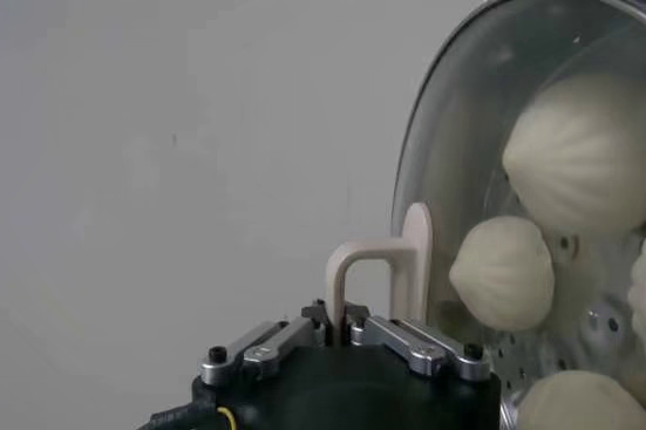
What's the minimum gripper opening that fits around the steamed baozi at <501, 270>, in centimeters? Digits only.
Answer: 6.1
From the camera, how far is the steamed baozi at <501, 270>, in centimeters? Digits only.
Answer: 24.1
